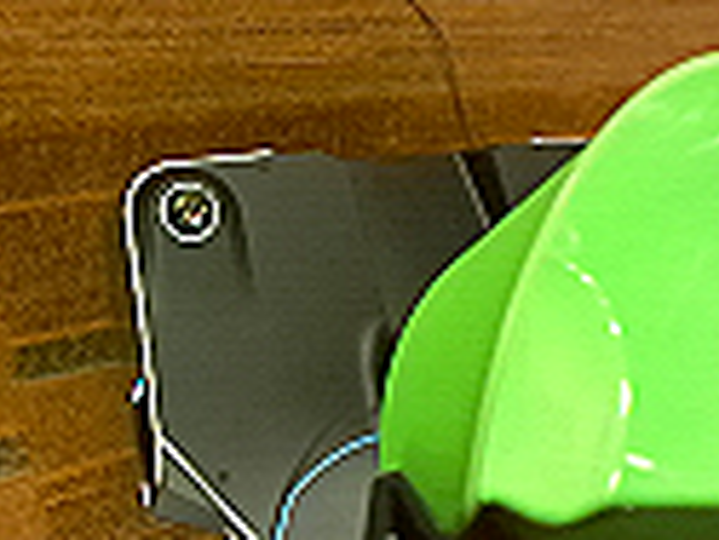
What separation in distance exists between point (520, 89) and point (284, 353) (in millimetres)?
835

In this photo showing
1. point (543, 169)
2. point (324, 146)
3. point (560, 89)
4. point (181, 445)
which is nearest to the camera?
point (181, 445)

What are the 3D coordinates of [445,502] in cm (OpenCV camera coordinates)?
(1.9, 5.1, 11.6)

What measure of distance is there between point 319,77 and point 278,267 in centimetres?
53.2

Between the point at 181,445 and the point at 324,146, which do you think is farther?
the point at 324,146

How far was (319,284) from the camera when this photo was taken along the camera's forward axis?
0.480 metres

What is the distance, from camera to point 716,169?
173mm

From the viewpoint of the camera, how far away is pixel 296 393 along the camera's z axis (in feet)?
1.520

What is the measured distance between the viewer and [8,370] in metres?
0.641

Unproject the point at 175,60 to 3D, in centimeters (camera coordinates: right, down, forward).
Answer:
(-28.8, -32.8, 79.5)

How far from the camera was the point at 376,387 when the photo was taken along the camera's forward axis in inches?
19.30

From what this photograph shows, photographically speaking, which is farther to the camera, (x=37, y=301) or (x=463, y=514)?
(x=37, y=301)

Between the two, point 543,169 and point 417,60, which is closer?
point 543,169

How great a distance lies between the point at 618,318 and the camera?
192 mm

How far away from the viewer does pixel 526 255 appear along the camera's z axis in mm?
117

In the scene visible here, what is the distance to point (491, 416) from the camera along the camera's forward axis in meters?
0.110

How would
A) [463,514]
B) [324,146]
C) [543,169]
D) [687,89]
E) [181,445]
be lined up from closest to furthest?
1. [463,514]
2. [687,89]
3. [181,445]
4. [543,169]
5. [324,146]

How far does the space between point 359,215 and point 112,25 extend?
559 millimetres

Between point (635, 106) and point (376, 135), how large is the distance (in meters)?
0.797

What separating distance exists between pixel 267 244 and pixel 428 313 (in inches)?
13.02

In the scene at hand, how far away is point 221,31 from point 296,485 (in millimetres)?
710

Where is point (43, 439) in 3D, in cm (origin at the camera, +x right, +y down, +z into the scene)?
(-40.8, 21.9, 64.4)

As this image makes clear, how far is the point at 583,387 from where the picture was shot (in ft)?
0.602
